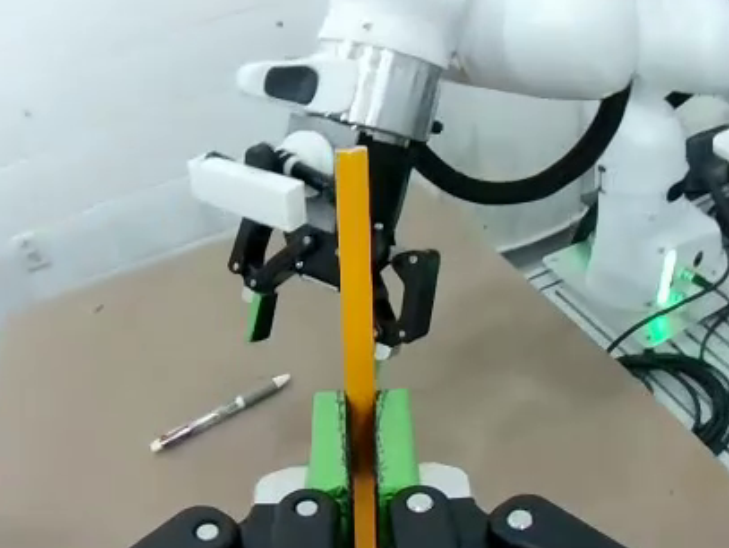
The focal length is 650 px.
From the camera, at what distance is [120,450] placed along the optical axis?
542 mm

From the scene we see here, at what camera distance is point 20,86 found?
1.333 meters

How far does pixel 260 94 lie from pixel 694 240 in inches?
23.85

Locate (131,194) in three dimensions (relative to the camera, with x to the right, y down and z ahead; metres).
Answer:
(-0.580, -0.197, 1.540)

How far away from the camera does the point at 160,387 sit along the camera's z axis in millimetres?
605

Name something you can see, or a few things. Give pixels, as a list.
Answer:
- pencil [357, 301]

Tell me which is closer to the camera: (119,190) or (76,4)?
(76,4)

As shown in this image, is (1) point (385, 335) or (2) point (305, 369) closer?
(1) point (385, 335)

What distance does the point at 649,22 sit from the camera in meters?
0.556

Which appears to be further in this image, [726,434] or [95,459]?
[726,434]

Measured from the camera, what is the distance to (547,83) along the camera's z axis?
0.393 meters

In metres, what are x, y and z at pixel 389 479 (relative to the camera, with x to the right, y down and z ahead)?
(0.005, 0.038, 0.117)

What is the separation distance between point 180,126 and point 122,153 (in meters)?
0.156

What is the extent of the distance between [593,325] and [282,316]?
378mm

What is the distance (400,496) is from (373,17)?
309 mm

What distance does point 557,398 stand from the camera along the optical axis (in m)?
0.516

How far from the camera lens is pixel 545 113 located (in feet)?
5.889

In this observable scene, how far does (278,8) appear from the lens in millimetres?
1449
